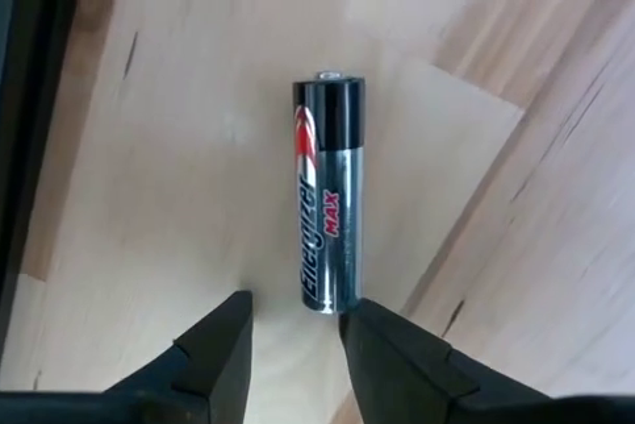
Am I supposed to move up or down in my camera frame to point at the silver-and-black battery at [328, 96]?
up
